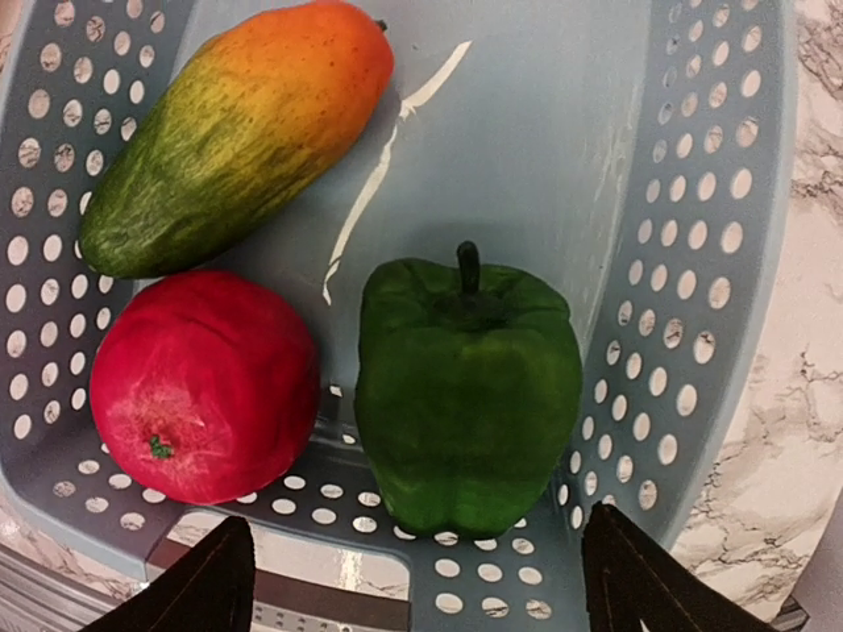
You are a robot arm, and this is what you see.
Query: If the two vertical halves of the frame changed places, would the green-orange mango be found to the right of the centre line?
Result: Yes.
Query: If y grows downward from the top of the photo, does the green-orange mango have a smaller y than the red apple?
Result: Yes.
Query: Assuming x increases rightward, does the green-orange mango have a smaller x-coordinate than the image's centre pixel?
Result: Yes.
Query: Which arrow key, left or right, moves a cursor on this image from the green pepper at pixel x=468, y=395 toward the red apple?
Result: Left.
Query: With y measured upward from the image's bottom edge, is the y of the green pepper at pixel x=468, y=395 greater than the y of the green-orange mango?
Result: No.
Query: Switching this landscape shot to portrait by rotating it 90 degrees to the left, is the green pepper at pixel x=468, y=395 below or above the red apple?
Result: Above.
